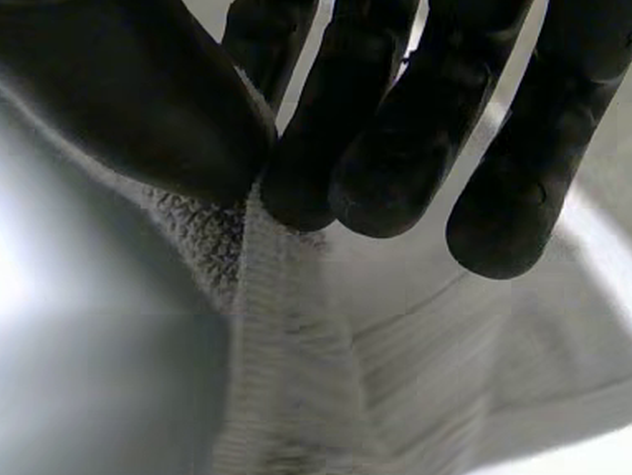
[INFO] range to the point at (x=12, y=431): 16 centimeters.
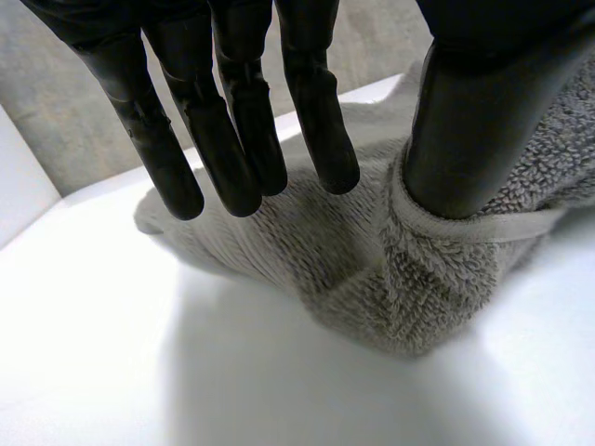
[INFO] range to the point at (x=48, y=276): 36 centimeters.
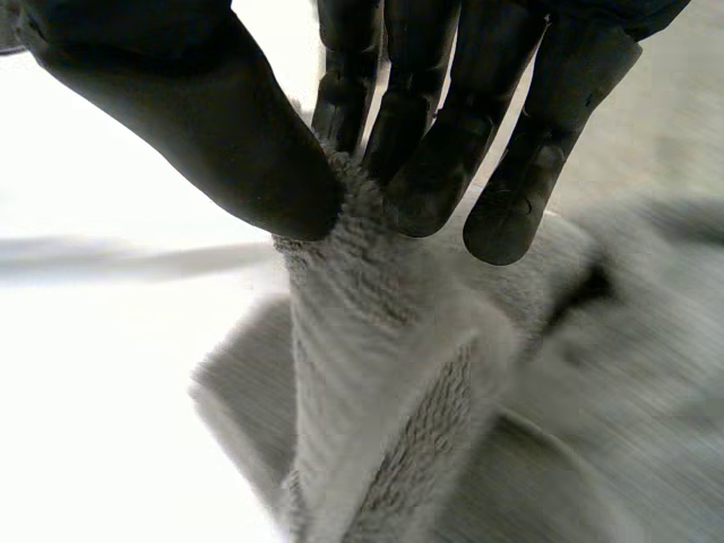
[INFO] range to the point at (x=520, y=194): 12 centimeters.
